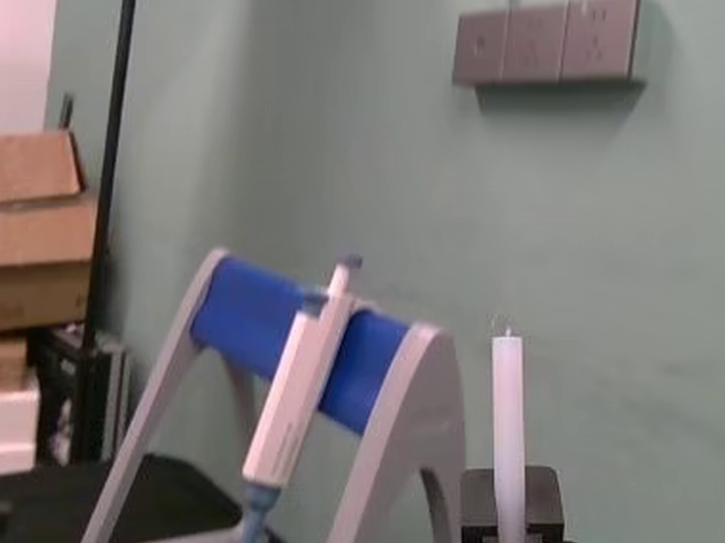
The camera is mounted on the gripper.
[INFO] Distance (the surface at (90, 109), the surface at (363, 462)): 2.06 m
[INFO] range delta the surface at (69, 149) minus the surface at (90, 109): -0.38 m
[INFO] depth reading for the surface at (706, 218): 0.67 m
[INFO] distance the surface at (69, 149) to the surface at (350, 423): 1.62 m
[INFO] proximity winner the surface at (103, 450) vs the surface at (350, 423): The surface at (350, 423)
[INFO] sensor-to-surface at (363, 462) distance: 0.43 m
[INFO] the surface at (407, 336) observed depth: 0.44 m
